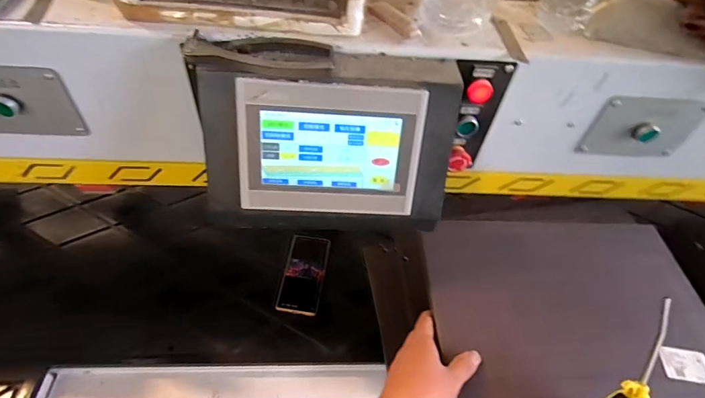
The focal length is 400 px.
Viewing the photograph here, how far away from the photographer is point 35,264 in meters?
0.763

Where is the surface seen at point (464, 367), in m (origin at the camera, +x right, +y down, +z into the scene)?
(0.128, 0.194, 0.457)

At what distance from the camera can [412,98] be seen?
0.428 metres

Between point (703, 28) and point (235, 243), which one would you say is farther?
point (235, 243)

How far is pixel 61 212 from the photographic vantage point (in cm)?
84.3

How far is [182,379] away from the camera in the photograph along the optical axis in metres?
0.661

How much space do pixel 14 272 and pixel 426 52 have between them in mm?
833

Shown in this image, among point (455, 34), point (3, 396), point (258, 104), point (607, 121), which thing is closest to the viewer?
point (258, 104)

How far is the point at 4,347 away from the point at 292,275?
1.577ft

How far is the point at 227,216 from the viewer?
0.475m

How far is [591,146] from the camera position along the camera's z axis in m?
0.572

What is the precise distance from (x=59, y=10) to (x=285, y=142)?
290 millimetres

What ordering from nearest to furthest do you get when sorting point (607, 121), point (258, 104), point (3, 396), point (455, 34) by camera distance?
point (258, 104)
point (455, 34)
point (607, 121)
point (3, 396)

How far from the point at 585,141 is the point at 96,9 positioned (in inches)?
25.40

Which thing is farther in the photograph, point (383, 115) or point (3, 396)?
point (3, 396)

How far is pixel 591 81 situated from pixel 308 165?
0.362m

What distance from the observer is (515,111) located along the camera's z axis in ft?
1.718

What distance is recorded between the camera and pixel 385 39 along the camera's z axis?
0.455 m

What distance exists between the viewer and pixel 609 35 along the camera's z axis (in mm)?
486

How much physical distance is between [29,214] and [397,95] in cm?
84.2

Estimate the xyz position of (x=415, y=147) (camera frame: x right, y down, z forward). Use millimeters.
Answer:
(71, -58, 453)

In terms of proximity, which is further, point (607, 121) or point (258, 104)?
point (607, 121)

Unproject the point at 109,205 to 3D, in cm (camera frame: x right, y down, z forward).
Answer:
(-52.9, 1.4, 86.5)
